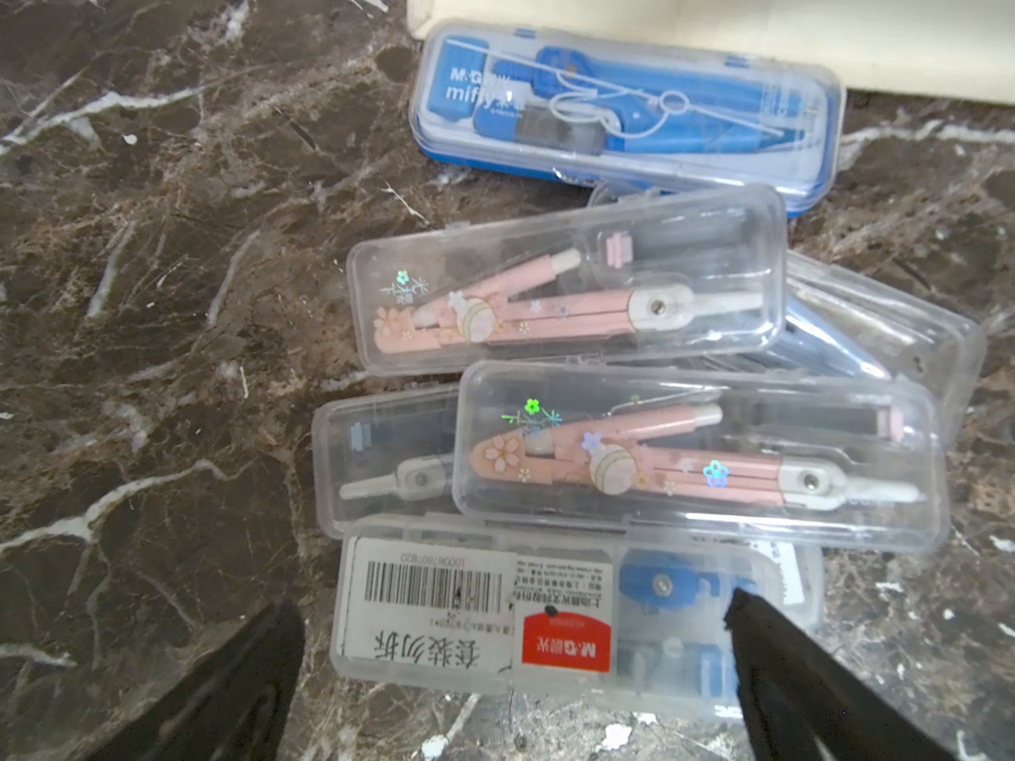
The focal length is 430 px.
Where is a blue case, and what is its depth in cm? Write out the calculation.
Pixel: (547, 104)
Edge pixels: (417, 84), (836, 146)
Span in pixels = √((836 − 417)² + (146 − 84)²) = 424 px
True span ≈ 15.6 cm
Depth = focal length × true span ÷ span in pixels = 430 × 15.6 ÷ 424 = 15.8 cm
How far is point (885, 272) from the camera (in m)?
0.160
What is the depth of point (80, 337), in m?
0.177
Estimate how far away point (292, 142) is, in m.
0.182
